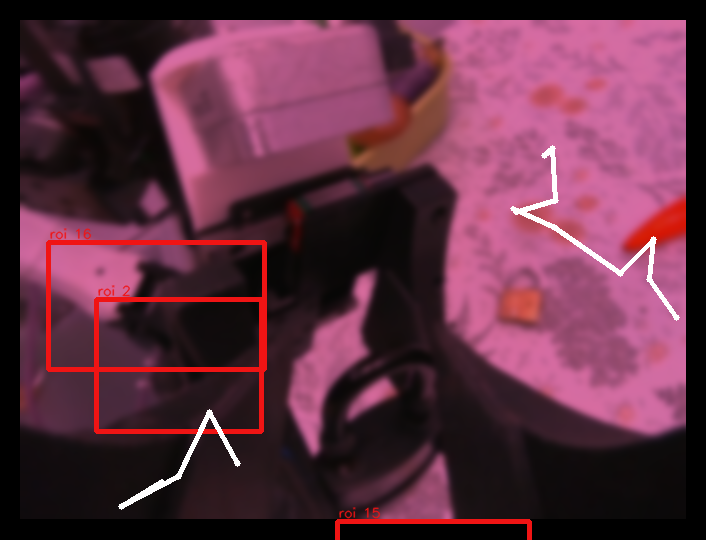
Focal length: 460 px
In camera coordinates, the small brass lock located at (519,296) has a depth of 17 in.
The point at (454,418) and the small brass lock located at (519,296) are 14 in apart.
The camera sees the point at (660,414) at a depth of 13 in.
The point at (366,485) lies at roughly 7 in from the camera.
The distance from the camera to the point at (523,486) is 2 in.
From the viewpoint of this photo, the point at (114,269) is 18 in away.
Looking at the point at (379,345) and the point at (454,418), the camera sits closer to the point at (454,418).
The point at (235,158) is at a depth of 4 in.
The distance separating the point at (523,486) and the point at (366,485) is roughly 5 in.
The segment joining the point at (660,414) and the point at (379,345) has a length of 10 in.
